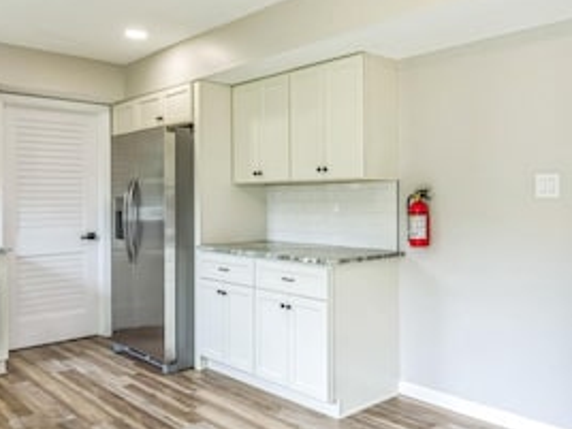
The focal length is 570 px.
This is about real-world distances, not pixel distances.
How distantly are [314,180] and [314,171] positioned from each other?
3.5 inches

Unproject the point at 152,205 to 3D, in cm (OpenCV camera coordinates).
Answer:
(-94, -6, 442)

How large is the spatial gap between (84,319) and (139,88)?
6.76 ft

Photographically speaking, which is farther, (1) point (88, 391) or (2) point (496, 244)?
(1) point (88, 391)

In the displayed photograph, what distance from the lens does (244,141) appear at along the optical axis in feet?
14.3

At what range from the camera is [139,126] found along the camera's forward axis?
16.3 feet

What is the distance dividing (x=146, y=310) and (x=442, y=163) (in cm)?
247

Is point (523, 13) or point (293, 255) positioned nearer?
point (523, 13)

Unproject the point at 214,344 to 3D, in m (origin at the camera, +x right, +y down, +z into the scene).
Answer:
(-0.47, 0.92, 4.18)

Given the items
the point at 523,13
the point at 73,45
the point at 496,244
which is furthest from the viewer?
the point at 73,45

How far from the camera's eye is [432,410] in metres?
3.33

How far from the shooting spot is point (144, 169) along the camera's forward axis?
178 inches

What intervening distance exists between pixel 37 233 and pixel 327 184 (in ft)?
8.17

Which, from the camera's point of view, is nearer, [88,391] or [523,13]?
[523,13]

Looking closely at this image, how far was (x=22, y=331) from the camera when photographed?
5.01 meters

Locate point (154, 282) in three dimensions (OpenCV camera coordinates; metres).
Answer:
(-0.93, 0.51, 4.44)

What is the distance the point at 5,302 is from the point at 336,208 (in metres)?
2.58

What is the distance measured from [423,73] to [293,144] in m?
0.99

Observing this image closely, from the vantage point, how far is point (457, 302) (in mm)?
3281

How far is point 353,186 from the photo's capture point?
3920 millimetres

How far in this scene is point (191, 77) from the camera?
4.28 metres

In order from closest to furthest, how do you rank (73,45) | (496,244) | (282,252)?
(496,244), (282,252), (73,45)

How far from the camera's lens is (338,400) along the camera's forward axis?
10.7 ft
